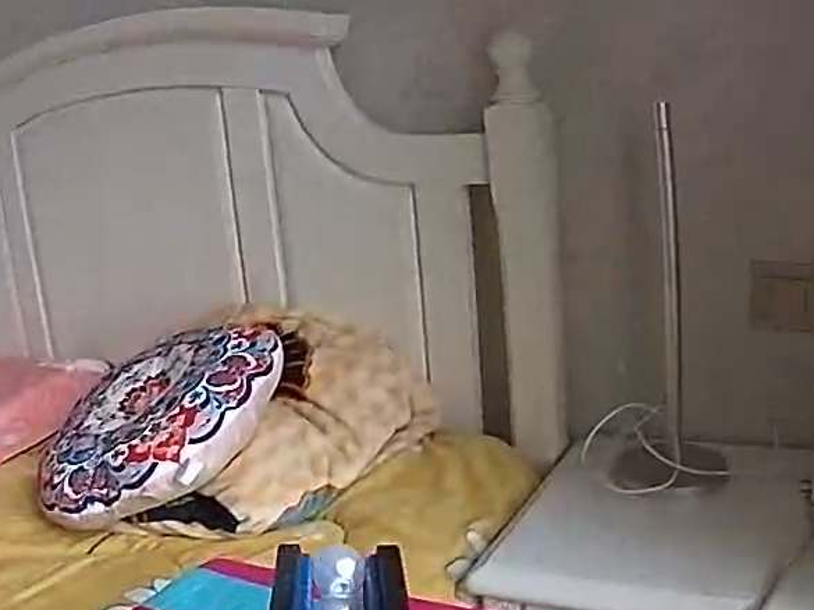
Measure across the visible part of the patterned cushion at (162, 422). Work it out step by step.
Physical size ≈ 36.8 cm
Edge pixels: (39, 493), (283, 355)
Size in pixels = √((283 − 39)² + (493 − 355)²) = 280 px
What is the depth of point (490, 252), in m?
1.17
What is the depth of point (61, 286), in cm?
165.8
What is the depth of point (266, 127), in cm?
128.5
